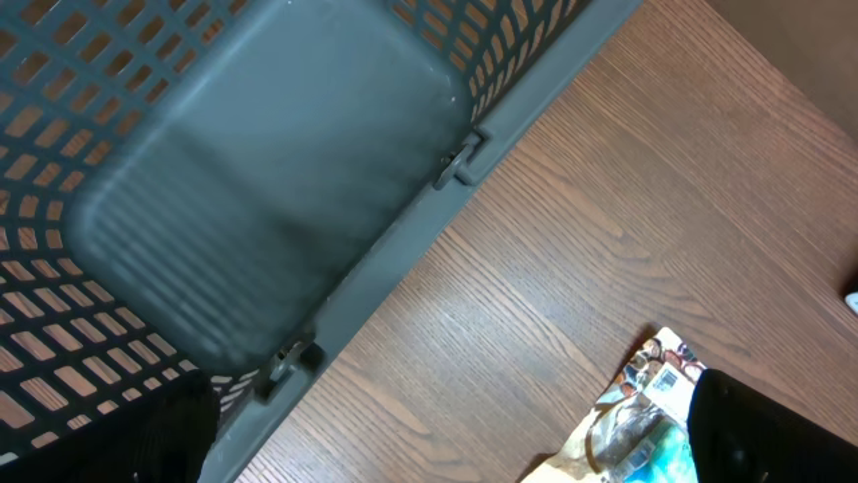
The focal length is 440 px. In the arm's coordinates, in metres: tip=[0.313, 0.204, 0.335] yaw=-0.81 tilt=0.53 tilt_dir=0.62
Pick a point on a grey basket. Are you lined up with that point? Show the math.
Grey basket: pixel (255, 142)
Spot straight below the gripper: (401, 300)
Error right in the picture ≈ -0.137 m
Error up in the picture ≈ 0.144 m
Picture right, in the arm's axes = (cos(yaw), sin(yaw)) = (cos(-0.81), sin(-0.81)) = (0.689, -0.724)
Picture up, in the arm's axes = (-sin(yaw), cos(yaw)) = (0.724, 0.689)
Move = error right × picture right + error up × picture up = -0.137 × (0.689, -0.724) + 0.144 × (0.724, 0.689) = (0.010, 0.198) m
Goal = tip + move = (0.313, 0.204) + (0.010, 0.198) = (0.323, 0.402) m
Length of the move = √(0.010² + 0.198²) = 0.198 m
Lined up (within 0.02 m)? 0.198 ≥ 0.02, so no
